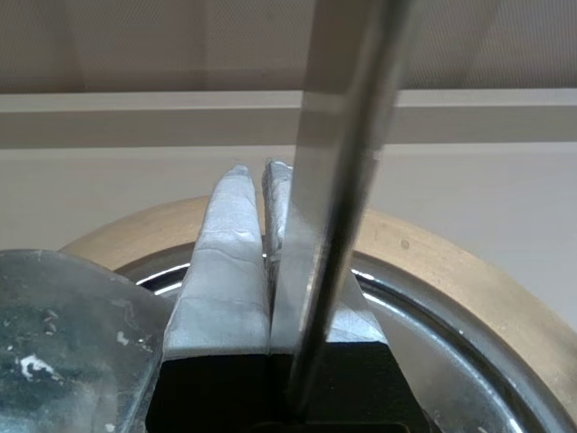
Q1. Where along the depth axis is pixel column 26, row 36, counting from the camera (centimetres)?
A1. 25.0

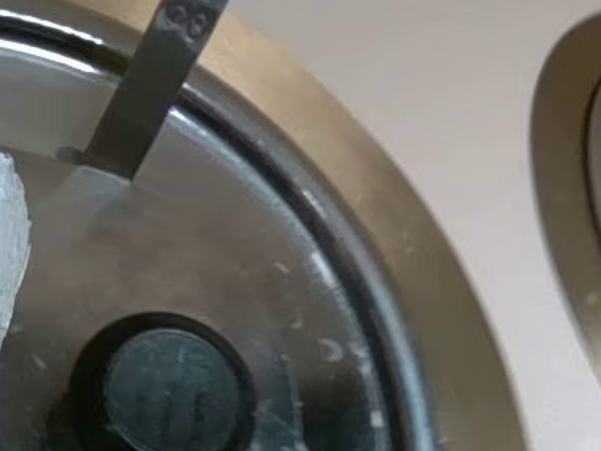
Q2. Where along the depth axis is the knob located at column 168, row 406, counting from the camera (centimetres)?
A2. 22.3

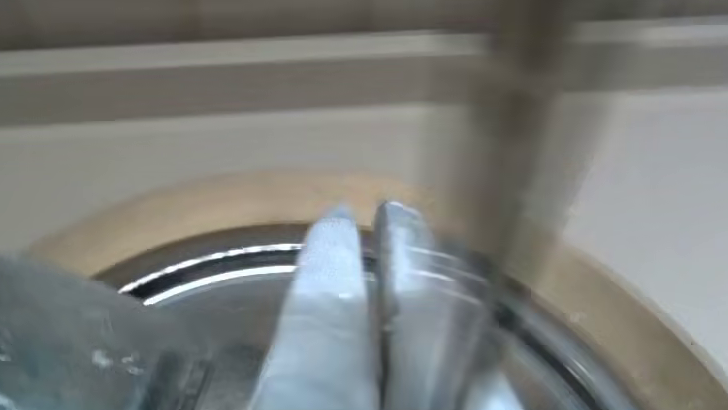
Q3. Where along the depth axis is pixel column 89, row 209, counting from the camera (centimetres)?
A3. 25.6

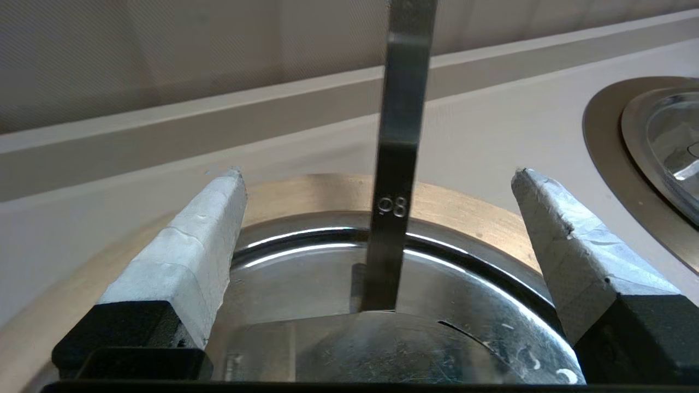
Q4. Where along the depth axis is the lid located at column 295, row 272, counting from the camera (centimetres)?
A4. 16.4

